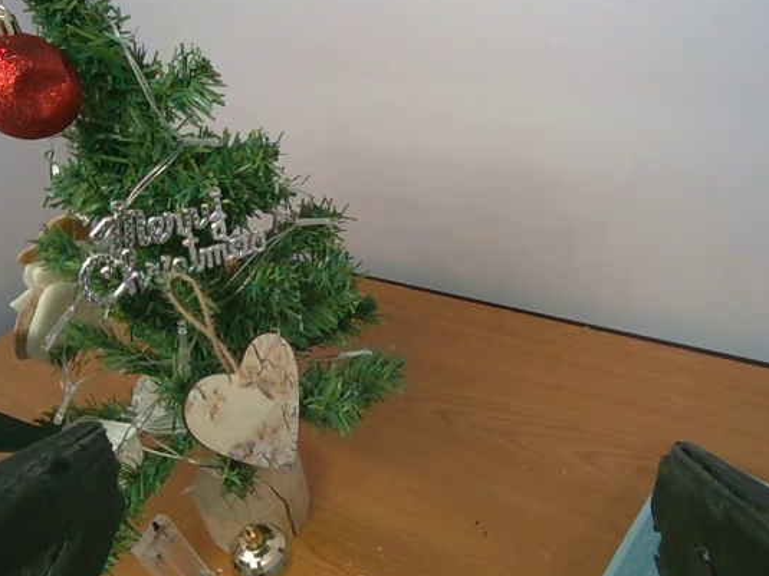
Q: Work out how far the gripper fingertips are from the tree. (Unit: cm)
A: 25.7 cm
